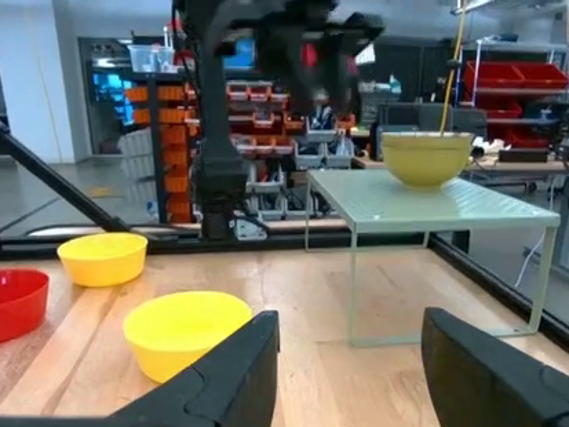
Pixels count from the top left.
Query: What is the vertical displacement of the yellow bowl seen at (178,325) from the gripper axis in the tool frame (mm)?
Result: 189 down
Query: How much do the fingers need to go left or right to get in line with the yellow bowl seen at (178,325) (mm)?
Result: 145 left
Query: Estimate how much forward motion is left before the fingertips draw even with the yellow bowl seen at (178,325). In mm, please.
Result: 324
